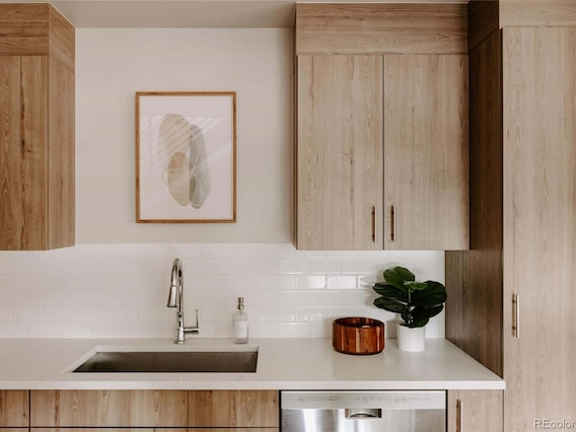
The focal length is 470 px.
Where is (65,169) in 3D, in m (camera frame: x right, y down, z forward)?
(-1.07, -0.22, 2.24)

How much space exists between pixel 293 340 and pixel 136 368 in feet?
2.54

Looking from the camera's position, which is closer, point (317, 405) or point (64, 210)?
point (317, 405)

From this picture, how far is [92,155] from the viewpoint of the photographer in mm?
2374

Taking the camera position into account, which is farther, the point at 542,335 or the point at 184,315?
the point at 184,315

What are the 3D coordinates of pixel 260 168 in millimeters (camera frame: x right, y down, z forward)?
(-142, -239, 2405)

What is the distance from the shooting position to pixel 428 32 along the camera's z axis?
215cm

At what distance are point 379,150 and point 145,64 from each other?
4.12 ft

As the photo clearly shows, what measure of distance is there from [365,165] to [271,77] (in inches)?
27.8

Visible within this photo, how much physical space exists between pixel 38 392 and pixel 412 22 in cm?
218

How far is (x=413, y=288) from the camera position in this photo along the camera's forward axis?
2112 millimetres

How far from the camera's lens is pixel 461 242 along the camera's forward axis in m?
2.14

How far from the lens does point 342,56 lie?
6.96ft

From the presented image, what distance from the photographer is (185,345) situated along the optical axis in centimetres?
227

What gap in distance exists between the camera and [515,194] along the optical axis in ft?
6.03

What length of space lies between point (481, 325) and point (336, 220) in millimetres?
749

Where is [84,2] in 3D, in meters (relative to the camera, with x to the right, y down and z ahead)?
(-0.90, -0.95, 2.08)

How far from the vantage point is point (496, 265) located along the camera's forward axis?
1.89m

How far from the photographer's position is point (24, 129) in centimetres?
203

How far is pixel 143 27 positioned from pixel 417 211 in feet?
5.33
